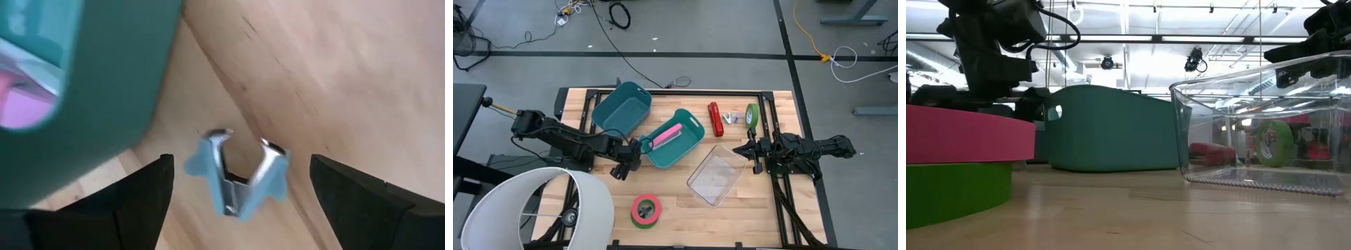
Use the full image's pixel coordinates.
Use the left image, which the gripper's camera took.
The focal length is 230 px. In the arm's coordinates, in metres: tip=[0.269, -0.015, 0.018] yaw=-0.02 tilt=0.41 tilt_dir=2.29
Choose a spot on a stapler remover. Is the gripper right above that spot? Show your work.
Stapler remover: pixel (236, 182)
Going straight down, the gripper lands at: (254, 156)
Gap right in the picture ≈ -0.008 m
Gap up in the picture ≈ -0.012 m
Picture right, in the arm's axes = (cos(yaw), sin(yaw)) = (cos(-0.02), sin(-0.02)) = (1.000, -0.020)
Picture up, in the arm's axes = (-sin(yaw), cos(yaw)) = (0.020, 1.000)
Move = gap right × picture right + gap up × picture up = -0.008 × (1.000, -0.020) + (-0.012) × (0.020, 1.000) = (-0.008, -0.012) m
Target = tip + move = (0.269, -0.015) + (-0.008, -0.012) = (0.261, -0.027) m
Distance to move = √((-0.008)² + (-0.012)²) = 0.014 m
Lined up (within 0.02 m)? 0.014 < 0.02, so yes
